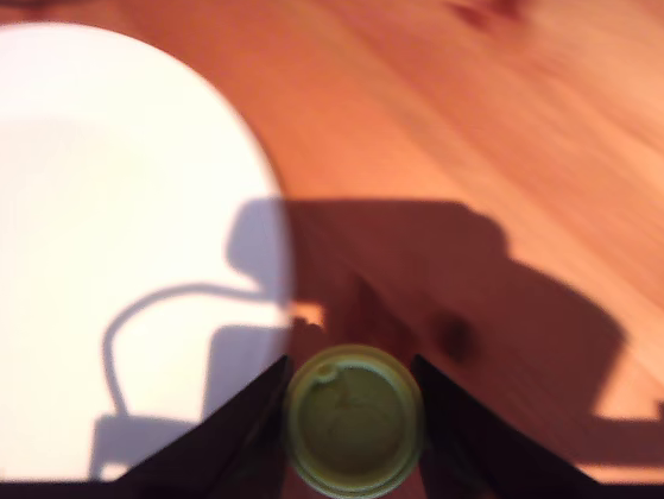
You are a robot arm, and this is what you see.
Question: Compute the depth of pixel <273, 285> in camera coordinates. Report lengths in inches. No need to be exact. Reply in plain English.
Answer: From the viewpoint of this photo, pixel <273, 285> is 7 inches away.

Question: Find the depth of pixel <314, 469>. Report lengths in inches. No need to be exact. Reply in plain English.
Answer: In this image, the depth of pixel <314, 469> is roughly 4 inches.

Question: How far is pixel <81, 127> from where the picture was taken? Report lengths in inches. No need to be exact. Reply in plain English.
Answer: As far as I can tell, pixel <81, 127> is 8 inches from the camera.

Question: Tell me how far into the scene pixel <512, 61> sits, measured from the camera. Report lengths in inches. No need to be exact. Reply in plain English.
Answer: The camera sees pixel <512, 61> at a depth of 8 inches.

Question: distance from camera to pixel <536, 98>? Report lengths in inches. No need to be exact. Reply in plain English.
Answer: The camera sees pixel <536, 98> at a depth of 8 inches.

